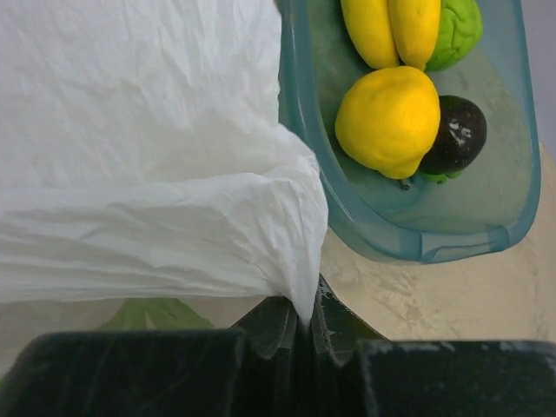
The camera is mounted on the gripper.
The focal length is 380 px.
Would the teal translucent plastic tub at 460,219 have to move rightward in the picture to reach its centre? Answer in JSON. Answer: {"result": "no"}
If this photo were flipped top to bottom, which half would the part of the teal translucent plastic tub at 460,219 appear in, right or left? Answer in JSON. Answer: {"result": "right"}
